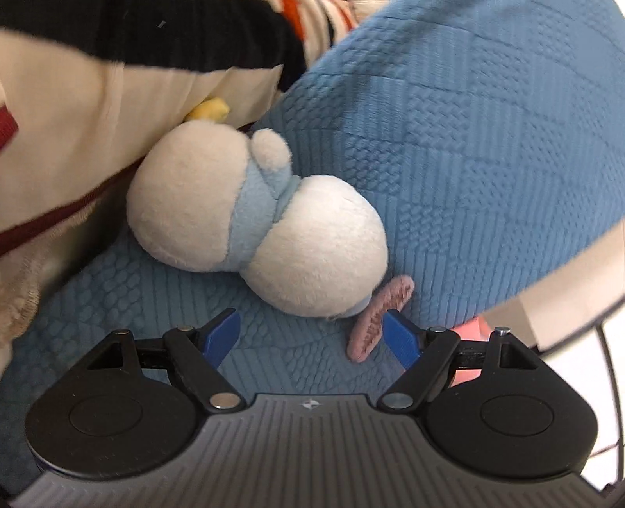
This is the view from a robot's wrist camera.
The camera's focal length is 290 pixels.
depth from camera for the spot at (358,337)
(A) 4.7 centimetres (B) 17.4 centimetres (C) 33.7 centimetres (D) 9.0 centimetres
C
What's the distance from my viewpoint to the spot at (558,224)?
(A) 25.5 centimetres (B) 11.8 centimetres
A
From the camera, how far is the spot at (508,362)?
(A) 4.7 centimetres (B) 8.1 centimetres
B
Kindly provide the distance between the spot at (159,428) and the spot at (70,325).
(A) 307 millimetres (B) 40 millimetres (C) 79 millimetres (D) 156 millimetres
D
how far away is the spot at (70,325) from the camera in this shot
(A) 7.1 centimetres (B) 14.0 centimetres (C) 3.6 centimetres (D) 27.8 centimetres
B
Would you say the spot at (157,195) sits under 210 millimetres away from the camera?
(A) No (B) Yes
B
